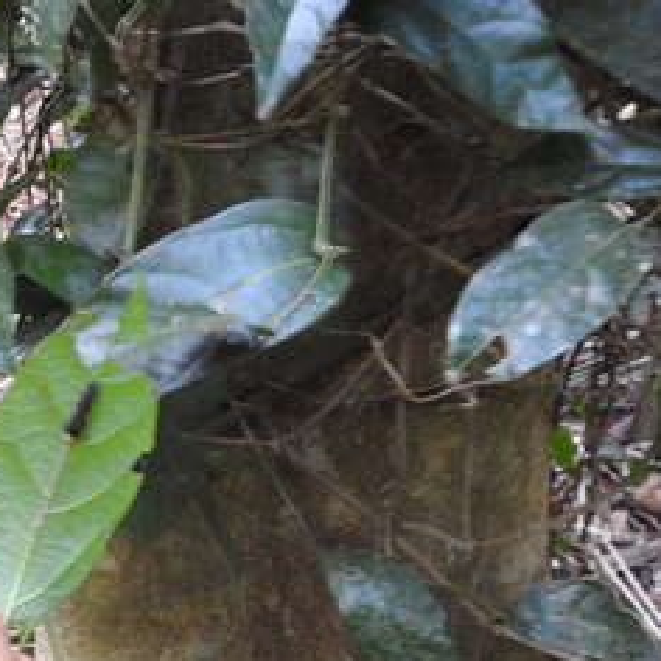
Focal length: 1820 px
Q1. How far away from the viewer does the green leaf located at (57,477) sit? Give it in meters.
A1. roughly 0.816 meters

